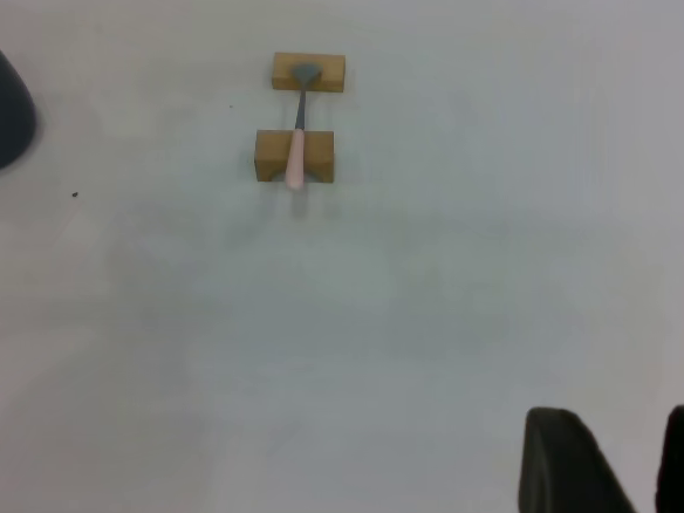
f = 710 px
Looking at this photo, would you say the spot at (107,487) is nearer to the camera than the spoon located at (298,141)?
Yes.
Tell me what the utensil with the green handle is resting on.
The utensil's handle is pink, not green, and it rests on two brown blocks.
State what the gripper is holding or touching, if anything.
The gripper isn't holding or touching anything.
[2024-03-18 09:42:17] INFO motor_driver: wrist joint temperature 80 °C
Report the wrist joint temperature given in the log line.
80 °C
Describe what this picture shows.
A small utensil with a pink handle and a grey head rests across two brown blocks on a pale, smooth surface, with dark gripper fingers at the lower right and a dark rounded object at the left edge.
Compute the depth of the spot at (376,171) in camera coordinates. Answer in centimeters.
58.5
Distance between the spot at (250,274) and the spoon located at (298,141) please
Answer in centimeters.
11.7
